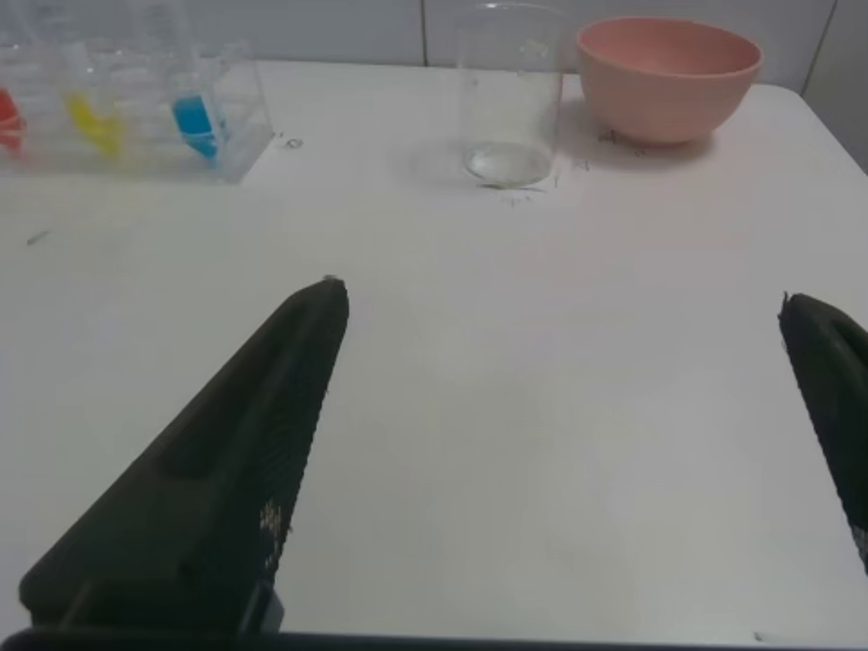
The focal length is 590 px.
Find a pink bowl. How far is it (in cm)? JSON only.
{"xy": [682, 62], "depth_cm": 52.2}
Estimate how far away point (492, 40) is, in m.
0.377
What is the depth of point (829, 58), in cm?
59.6
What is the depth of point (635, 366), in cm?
30.5
